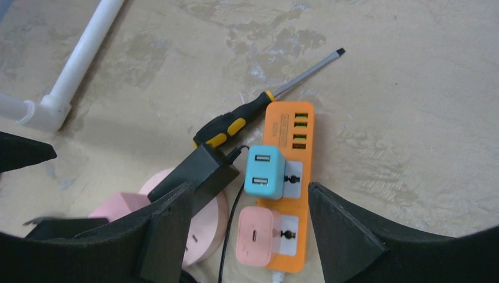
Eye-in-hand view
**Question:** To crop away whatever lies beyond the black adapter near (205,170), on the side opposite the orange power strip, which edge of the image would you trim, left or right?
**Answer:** left

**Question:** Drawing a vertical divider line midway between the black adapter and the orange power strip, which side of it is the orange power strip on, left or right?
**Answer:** right

